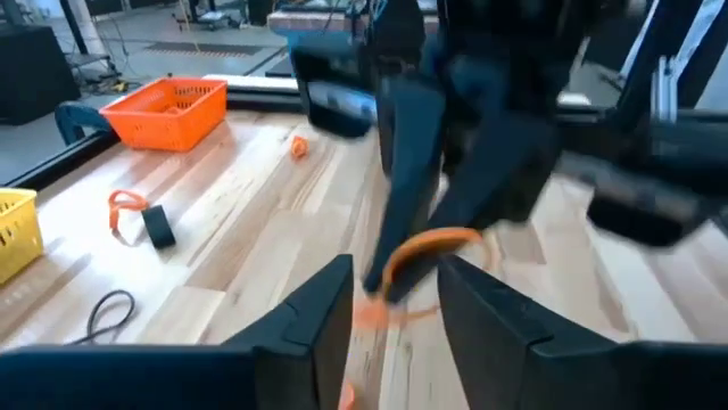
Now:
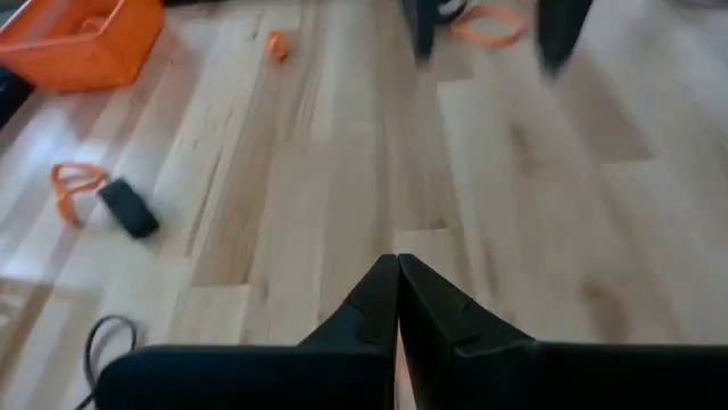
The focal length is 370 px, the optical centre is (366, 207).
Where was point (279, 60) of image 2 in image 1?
[297, 157]
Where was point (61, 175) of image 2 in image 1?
[117, 199]
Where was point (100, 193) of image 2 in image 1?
[142, 212]
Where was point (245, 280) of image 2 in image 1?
[224, 289]
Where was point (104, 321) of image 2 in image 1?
[114, 294]
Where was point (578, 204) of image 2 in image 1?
hidden
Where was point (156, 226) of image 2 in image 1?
[173, 242]
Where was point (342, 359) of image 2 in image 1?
on the gripper
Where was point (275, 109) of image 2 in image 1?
[283, 187]
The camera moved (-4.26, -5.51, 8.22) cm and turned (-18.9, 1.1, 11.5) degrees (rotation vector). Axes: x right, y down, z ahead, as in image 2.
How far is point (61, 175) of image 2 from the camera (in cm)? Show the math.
In image 1: (117, 199)
Lens distortion: small
With the camera's turn undone = (117, 199) rotated by (18.9, -1.1, -11.5) degrees = (87, 127)
Parallax in y = 127 - 175 = -48 px
Pixels from centre = 127 - 207 = -80 px
Depth = (focal length * move down - pixels from centre * move ahead) / parallax = (370 * (-5.51) - (-80) * 8.22) / (-48) = (-2038.7 - (-657.6)) / (-48) = -1381.1 / (-48) = 28.8 cm
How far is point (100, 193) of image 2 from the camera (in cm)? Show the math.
In image 1: (142, 212)
Lens distortion: small
With the camera's turn undone = (142, 212) rotated by (18.9, -1.1, -11.5) degrees = (118, 135)
Parallax in y = 135 - 193 = -58 px
Pixels from centre = 135 - 207 = -72 px
Depth = (focal length * move down - pixels from centre * move ahead) / parallax = (370 * (-5.51) - (-72) * 8.22) / (-58) = (-2038.7 - (-591.84)) / (-58) = -1446.86 / (-58) = 24.9 cm
